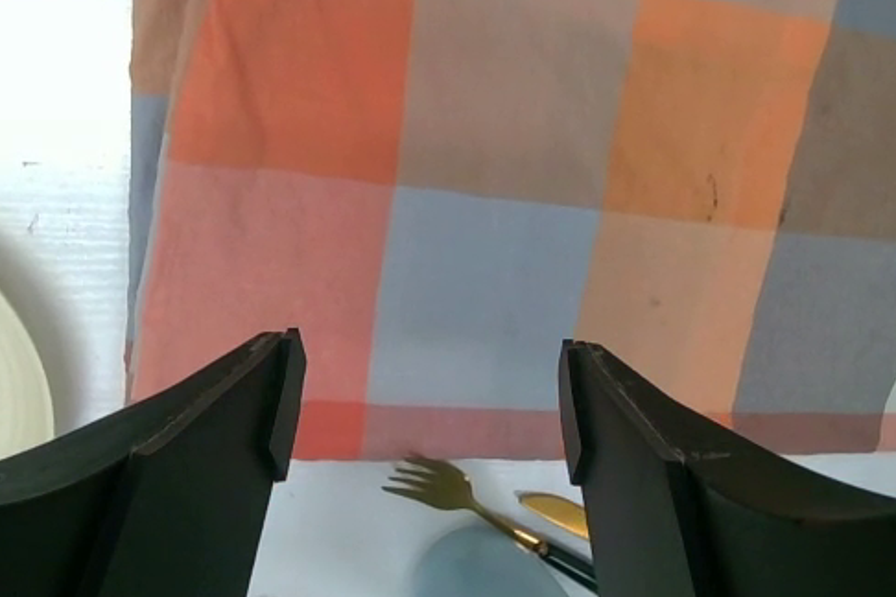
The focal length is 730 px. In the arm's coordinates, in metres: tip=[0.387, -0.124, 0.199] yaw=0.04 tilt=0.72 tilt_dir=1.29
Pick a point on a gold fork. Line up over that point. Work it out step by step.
Gold fork: at (456, 492)
Going straight down, the gripper lands at: (336, 229)
Offset right in the image ≈ 0.058 m
Offset up in the image ≈ -0.140 m
Image right, in the arm's axes = (cos(yaw), sin(yaw)) = (cos(0.04), sin(0.04)) = (0.999, 0.040)
Image up, in the arm's axes = (-sin(yaw), cos(yaw)) = (-0.040, 0.999)
Move = offset right · image right + offset up · image up = 0.058 · (0.999, 0.040) + (-0.140) · (-0.040, 0.999) = (0.064, -0.138) m
Target = tip + move = (0.387, -0.124) + (0.064, -0.138) = (0.451, -0.262) m
Distance to move = √(0.064² + (-0.138)²) = 0.152 m
Lined up already (within 0.02 m)? 0.152 ≥ 0.02, so no
